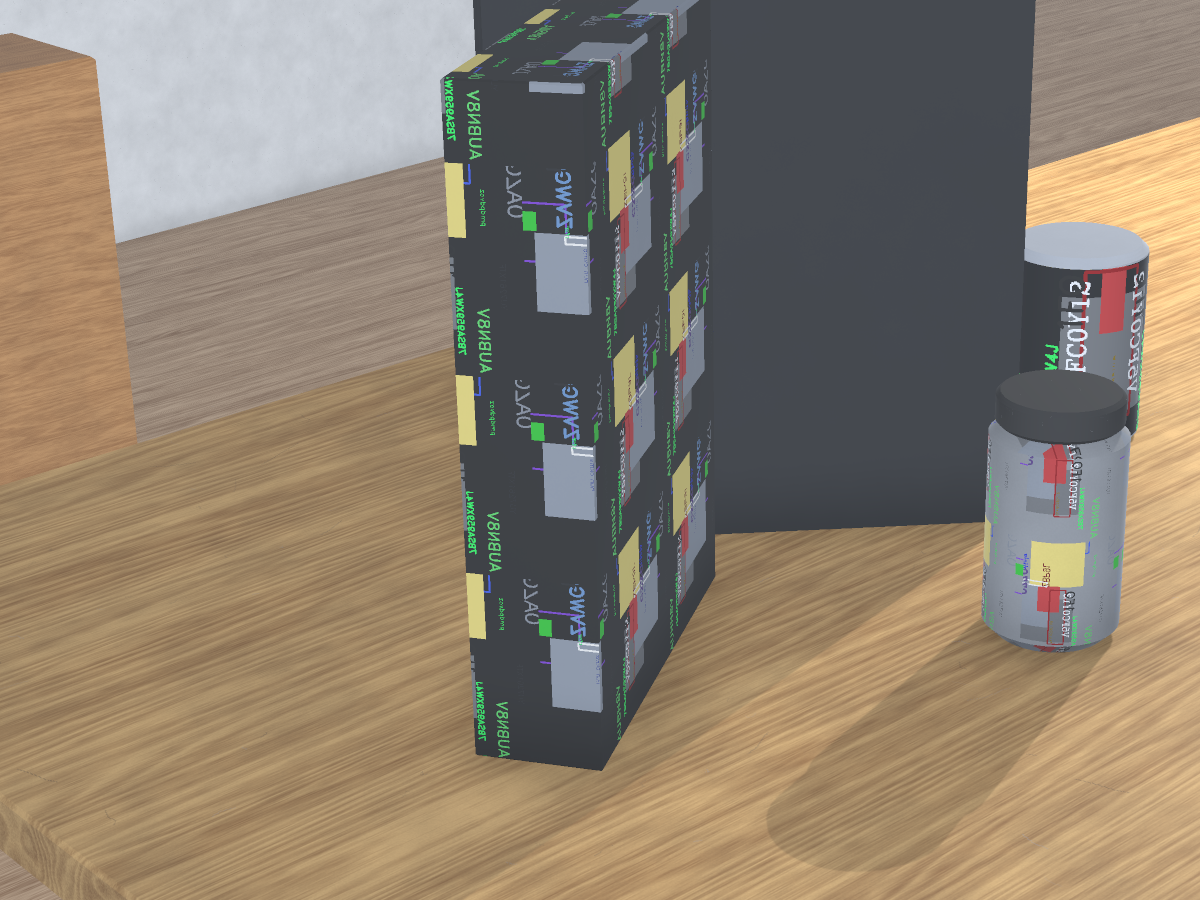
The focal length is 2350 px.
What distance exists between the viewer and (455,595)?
112.8 centimetres

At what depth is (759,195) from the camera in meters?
1.120

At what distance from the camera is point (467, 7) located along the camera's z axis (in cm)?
449.0

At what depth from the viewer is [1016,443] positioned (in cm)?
102.6

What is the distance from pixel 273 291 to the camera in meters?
3.802

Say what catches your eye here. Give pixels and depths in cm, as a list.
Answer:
- box (582, 363): 90.2 cm

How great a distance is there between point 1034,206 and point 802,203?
2.045 feet

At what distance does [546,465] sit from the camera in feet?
3.029

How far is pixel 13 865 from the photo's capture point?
2219 mm

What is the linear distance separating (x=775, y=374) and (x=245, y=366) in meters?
2.403

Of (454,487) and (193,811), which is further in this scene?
(454,487)

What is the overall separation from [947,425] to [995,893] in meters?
0.342

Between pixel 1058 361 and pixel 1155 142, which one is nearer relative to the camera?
pixel 1058 361

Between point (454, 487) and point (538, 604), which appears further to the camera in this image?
point (454, 487)

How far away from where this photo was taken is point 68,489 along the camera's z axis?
1.262 meters

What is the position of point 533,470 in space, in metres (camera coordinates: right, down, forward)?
(-0.026, 0.008, 0.926)

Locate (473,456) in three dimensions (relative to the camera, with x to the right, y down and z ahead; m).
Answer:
(-0.050, 0.003, 0.931)

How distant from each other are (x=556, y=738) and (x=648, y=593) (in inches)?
3.29
